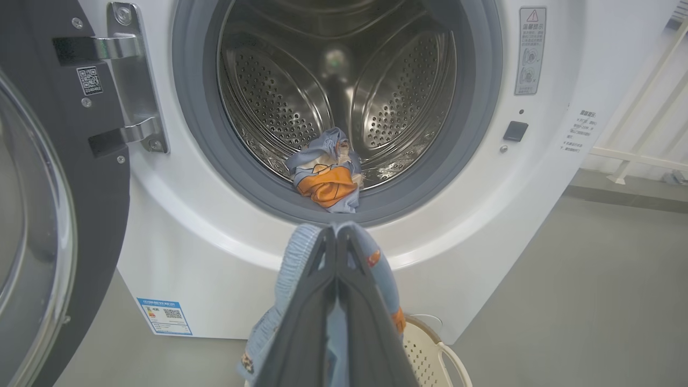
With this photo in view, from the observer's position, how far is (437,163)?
1.130 ft

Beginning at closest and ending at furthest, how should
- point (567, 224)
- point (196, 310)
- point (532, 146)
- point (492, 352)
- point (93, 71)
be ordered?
point (93, 71)
point (532, 146)
point (196, 310)
point (492, 352)
point (567, 224)

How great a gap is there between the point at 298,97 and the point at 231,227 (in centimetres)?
38.8

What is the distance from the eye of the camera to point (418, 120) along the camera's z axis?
663mm

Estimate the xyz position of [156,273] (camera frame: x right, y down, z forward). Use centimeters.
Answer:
(-26.5, 12.6, 37.4)

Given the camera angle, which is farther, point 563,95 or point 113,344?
point 113,344

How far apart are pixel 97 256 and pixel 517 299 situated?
2.743 ft

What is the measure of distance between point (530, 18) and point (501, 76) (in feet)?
0.184

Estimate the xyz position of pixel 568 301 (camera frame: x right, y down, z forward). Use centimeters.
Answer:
(61.1, 31.2, 68.7)

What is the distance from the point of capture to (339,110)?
0.639 m

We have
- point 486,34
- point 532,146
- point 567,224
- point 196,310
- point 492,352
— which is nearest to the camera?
point 486,34

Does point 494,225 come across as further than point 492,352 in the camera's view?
No

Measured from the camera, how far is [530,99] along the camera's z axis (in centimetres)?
29.0

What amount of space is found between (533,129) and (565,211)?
112.3 cm

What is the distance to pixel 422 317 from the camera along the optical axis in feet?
1.514

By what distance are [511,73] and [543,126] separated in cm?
7.5

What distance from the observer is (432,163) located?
35.3 cm

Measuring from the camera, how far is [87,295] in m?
0.237

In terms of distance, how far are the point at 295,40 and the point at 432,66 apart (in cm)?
31.5

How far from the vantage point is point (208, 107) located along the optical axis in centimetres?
28.8

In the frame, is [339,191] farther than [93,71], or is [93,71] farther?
[339,191]

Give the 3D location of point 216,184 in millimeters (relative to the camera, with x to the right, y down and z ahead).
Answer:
(-157, -2, 333)

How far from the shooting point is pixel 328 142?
38.8cm
